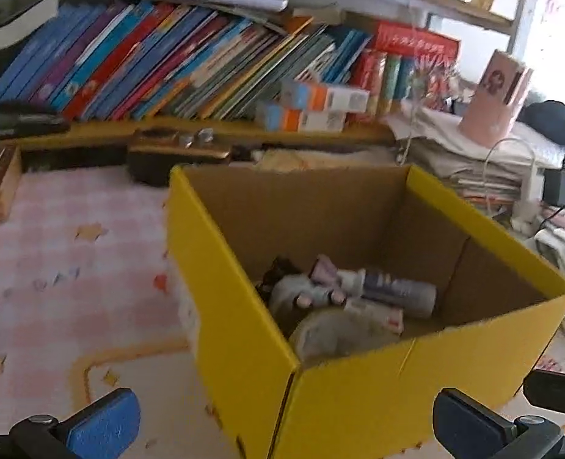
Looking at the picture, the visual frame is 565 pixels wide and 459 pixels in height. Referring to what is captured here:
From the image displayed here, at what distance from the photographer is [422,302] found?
1.298 ft

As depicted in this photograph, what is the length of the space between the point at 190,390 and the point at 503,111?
2.126 ft

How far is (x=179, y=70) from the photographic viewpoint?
676mm

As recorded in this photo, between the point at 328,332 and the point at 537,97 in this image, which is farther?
the point at 537,97

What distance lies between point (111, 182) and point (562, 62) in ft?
4.72

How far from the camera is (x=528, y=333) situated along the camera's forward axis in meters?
0.27

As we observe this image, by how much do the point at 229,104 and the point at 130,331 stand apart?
0.49 metres

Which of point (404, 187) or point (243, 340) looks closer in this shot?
point (243, 340)

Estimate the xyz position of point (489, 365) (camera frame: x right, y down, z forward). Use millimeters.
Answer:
(134, 85, 263)

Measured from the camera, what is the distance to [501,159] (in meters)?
0.67

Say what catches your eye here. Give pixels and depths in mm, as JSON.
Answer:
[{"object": "spray bottle", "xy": [399, 290], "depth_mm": 397}, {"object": "yellow cardboard box", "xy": [363, 390], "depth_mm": 205}, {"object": "tape roll", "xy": [332, 336], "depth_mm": 339}, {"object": "small toy car", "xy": [302, 293], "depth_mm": 345}]

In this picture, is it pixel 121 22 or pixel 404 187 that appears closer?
pixel 404 187

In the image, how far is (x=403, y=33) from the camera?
814 mm

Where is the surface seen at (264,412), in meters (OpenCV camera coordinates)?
(-0.009, 0.087, 0.206)

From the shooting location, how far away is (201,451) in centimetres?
25.8

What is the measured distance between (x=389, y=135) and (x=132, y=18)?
49.1 centimetres

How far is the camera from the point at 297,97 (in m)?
0.72

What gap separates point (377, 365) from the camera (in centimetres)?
19.9
